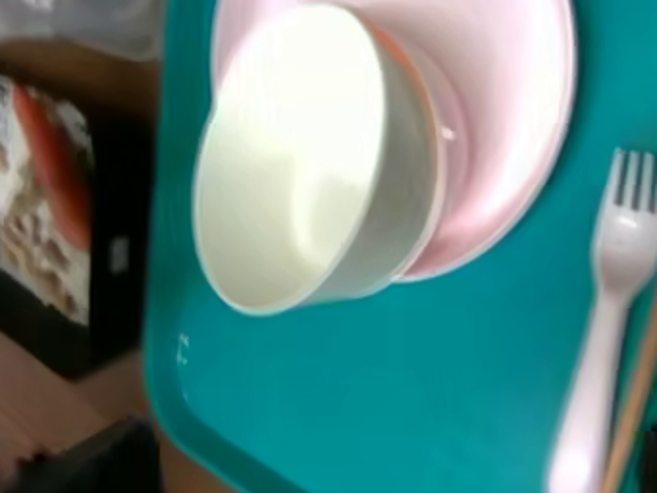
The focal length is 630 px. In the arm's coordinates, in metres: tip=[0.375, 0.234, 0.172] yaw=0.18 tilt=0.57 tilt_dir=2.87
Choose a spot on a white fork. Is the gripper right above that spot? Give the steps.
White fork: pixel (629, 239)
Going straight down, the gripper lands at: (623, 242)
Offset right in the image ≈ 0.001 m
Offset up in the image ≈ 0.002 m
Image right, in the arm's axes = (cos(yaw), sin(yaw)) = (cos(0.18), sin(0.18)) = (0.984, 0.179)
Image up, in the arm's axes = (-sin(yaw), cos(yaw)) = (-0.179, 0.984)
Move = offset right * image right + offset up * image up = 0.001 * (0.984, 0.179) + 0.002 * (-0.179, 0.984) = (0.001, 0.002) m
Target = tip + move = (0.375, 0.234) + (0.001, 0.002) = (0.376, 0.236) m
Length of the move = sqrt(0.001^2 + 0.002^2) = 0.002 m
Lined up (within 0.02 m)? 0.002 < 0.02, so yes
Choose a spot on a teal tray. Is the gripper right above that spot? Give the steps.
Teal tray: pixel (368, 407)
Going straight down, the gripper lands at: (623, 242)
Offset right in the image ≈ -0.124 m
Offset up in the image ≈ -0.105 m
Image right, in the arm's axes = (cos(yaw), sin(yaw)) = (cos(0.18), sin(0.18)) = (0.984, 0.179)
Image up, in the arm's axes = (-sin(yaw), cos(yaw)) = (-0.179, 0.984)
Move = offset right * image right + offset up * image up = -0.124 * (0.984, 0.179) + (-0.105) * (-0.179, 0.984) = (-0.103, -0.126) m
Target = tip + move = (0.375, 0.234) + (-0.103, -0.126) = (0.272, 0.108) m
Length of the move = sqrt((-0.103)^2 + (-0.126)^2) = 0.163 m
Lined up (within 0.02 m)? 0.163 >= 0.02, so no
